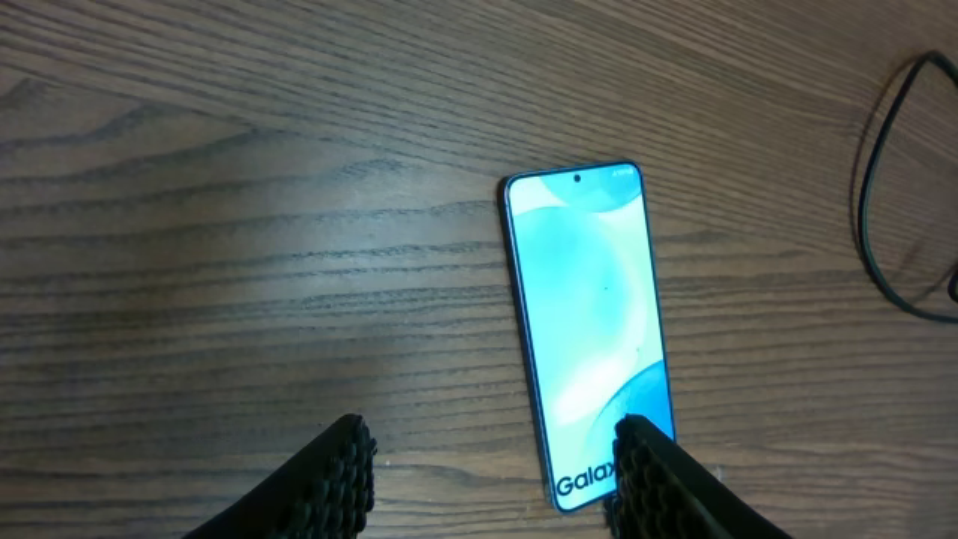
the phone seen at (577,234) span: 15.8 centimeters
